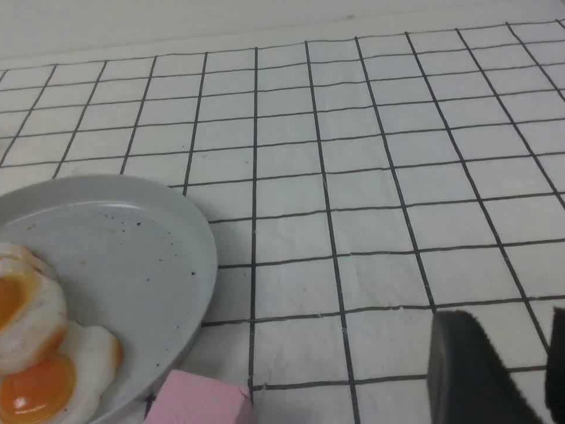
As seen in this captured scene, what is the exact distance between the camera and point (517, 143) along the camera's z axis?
1.214ft

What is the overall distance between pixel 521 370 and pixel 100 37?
18.66 inches

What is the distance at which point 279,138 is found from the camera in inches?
15.70

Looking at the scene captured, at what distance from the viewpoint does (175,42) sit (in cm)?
53.3

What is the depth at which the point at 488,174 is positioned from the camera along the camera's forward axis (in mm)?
349

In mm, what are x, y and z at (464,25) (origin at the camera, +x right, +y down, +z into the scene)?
(174, -178, 510)

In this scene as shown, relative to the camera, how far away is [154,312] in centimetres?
28.7

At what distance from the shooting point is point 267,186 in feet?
1.175

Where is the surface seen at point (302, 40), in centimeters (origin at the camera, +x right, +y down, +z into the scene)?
(1.9, -16.4, 51.3)

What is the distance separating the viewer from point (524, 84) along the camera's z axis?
1.394 feet

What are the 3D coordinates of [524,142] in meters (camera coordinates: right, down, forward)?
(0.168, -0.048, 0.370)

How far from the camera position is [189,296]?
0.292m

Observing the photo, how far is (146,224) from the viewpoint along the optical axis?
33.8 cm

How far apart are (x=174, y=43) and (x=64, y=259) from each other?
0.935ft

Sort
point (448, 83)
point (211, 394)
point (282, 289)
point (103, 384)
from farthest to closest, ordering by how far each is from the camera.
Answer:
point (448, 83) > point (282, 289) > point (103, 384) > point (211, 394)

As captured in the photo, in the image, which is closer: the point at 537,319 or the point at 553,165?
the point at 537,319

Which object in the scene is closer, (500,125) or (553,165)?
(553,165)

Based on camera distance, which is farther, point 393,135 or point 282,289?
point 393,135

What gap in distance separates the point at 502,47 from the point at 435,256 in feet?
0.873

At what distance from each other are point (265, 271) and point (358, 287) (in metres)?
0.054

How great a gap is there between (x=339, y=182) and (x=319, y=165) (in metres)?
0.023

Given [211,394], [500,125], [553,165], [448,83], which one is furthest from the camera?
[448,83]

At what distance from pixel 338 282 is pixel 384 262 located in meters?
0.030
